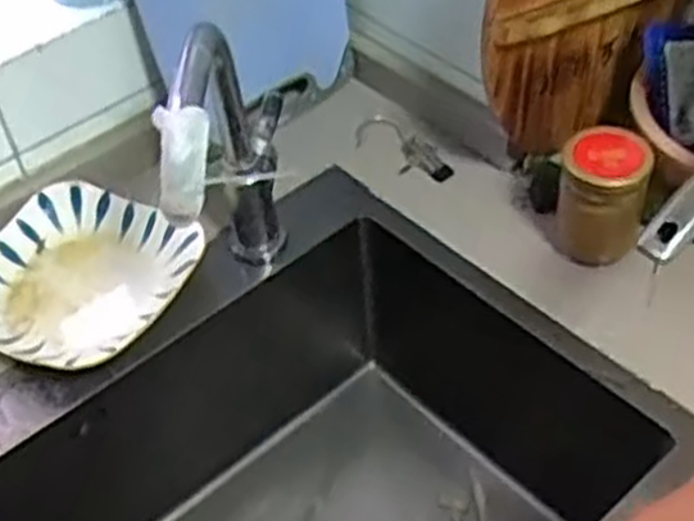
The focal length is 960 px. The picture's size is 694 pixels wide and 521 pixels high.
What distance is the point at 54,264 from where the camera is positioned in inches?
34.31

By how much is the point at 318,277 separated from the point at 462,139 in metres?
0.199

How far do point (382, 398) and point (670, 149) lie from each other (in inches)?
14.47

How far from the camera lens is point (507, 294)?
82.2cm

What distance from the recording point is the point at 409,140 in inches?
37.40

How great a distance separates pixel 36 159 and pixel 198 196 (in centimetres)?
33.1

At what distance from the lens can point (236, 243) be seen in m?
0.853

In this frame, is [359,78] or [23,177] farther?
[359,78]

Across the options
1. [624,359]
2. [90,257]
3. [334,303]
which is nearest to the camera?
[624,359]

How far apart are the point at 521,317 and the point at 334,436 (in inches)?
10.04

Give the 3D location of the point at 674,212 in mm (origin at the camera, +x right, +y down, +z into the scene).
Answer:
(219, -32, 643)

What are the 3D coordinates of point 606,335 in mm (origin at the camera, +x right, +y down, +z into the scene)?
(208, 60, 772)

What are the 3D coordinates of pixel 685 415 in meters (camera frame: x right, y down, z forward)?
(0.253, 0.115, 0.715)

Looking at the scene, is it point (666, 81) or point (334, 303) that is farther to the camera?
point (334, 303)

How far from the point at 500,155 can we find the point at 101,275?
15.24 inches

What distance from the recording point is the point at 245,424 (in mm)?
1092

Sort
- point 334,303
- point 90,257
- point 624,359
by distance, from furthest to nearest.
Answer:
point 334,303 → point 90,257 → point 624,359

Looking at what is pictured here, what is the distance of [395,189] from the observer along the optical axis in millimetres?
918

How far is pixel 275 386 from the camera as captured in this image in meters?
1.073

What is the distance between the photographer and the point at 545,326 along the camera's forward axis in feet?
2.580

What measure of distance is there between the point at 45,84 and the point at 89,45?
0.052 meters

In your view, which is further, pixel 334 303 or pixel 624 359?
pixel 334 303

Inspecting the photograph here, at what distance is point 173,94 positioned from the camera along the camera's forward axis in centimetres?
65.4
